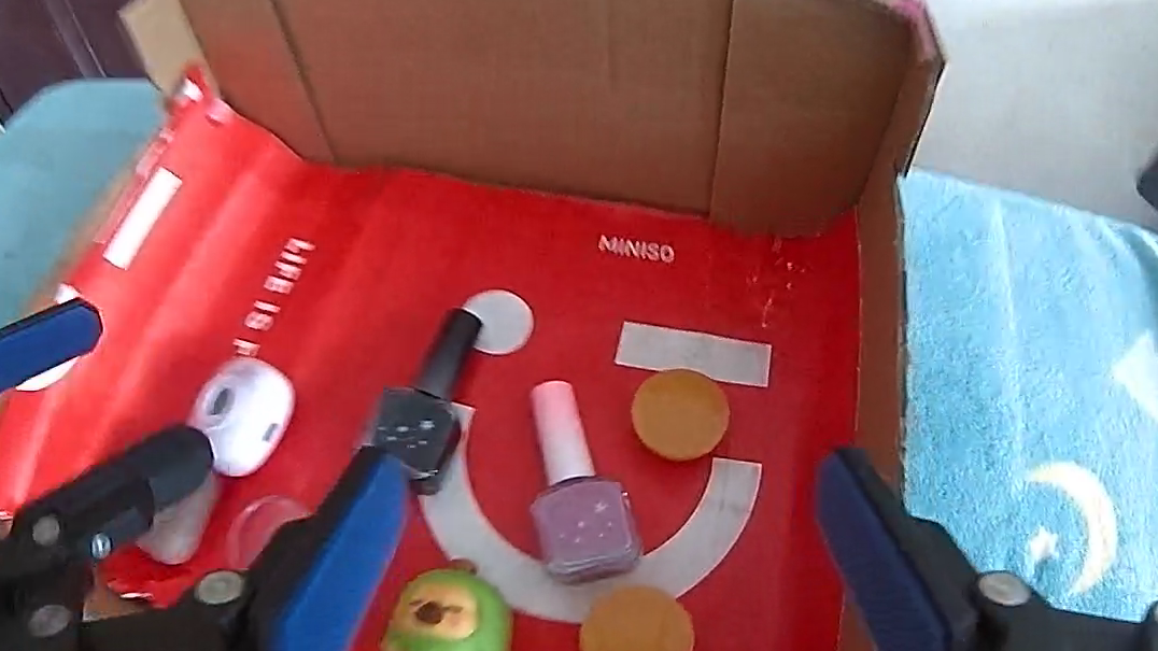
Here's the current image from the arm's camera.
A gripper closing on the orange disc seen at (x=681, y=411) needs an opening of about 37 mm.
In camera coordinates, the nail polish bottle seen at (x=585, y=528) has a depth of 216 mm.
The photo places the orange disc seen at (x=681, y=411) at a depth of 248 mm.
